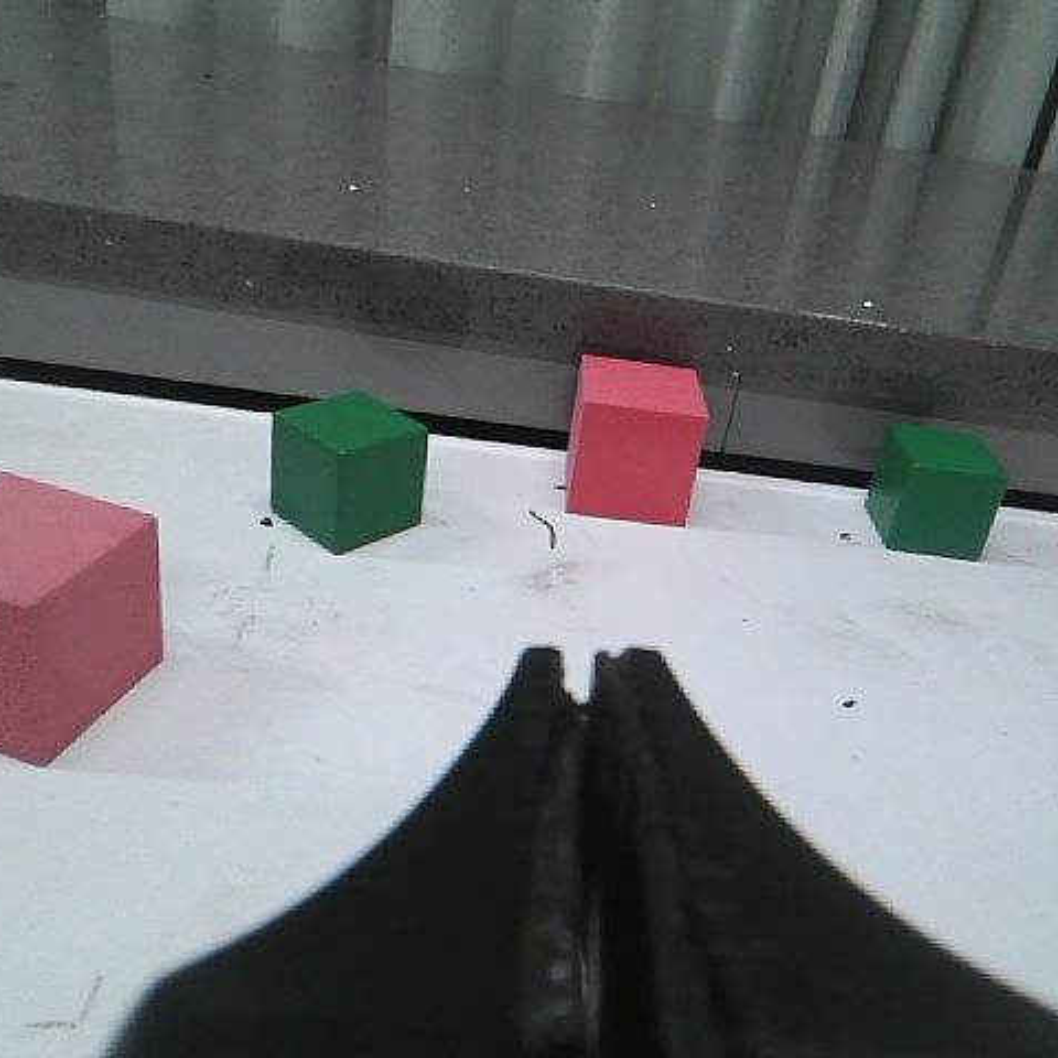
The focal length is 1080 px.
| width of the green cube at (349, 468) | 0.064 m |
| the pink cube at (635, 437) physical width | 0.063 m |
| line length the big pink block at (18, 611) to the pink cube at (635, 437) | 0.273 m |
| deeper of the pink cube at (635, 437) and the big pink block at (18, 611) | the pink cube |
| estimated depth of the green cube at (349, 468) | 0.443 m |
